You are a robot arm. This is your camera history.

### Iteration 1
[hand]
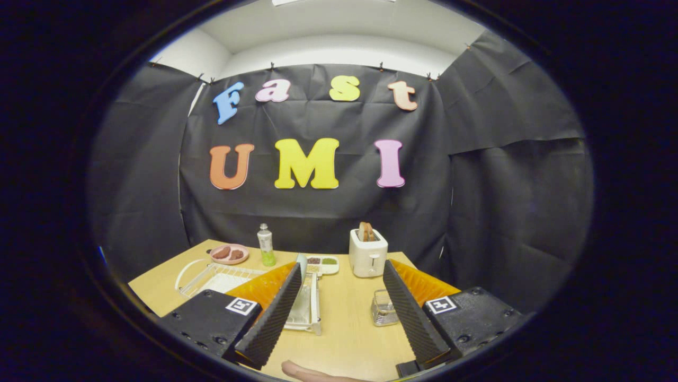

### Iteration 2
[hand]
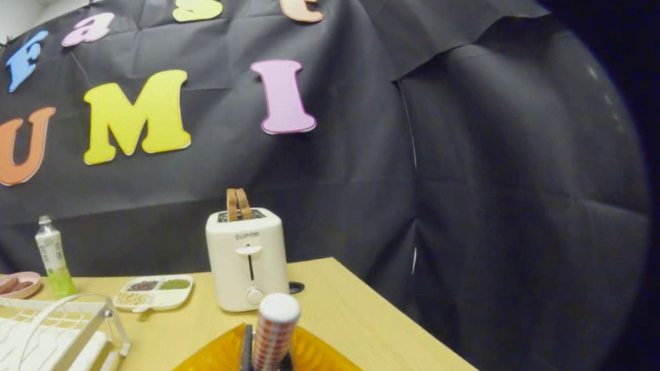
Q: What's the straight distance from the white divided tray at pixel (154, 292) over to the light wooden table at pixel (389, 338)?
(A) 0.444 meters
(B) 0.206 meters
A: A
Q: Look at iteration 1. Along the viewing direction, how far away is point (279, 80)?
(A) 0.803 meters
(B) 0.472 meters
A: A
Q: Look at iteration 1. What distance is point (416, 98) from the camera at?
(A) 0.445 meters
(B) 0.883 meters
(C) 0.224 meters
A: B
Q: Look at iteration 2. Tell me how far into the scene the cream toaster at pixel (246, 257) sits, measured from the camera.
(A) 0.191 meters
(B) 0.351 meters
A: B
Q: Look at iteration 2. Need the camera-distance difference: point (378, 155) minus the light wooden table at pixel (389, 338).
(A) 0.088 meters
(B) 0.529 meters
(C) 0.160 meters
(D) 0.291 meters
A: B
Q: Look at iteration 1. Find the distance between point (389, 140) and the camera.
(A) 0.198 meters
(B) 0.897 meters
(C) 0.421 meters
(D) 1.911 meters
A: B
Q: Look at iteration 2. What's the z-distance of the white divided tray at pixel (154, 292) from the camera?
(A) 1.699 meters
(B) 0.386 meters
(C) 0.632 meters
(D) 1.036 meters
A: B
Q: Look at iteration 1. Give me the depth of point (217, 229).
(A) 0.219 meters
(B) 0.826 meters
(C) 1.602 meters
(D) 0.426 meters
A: B
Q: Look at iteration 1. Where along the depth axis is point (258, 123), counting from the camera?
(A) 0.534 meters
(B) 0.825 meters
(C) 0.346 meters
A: B
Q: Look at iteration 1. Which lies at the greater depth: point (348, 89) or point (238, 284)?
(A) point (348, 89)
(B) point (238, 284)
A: A
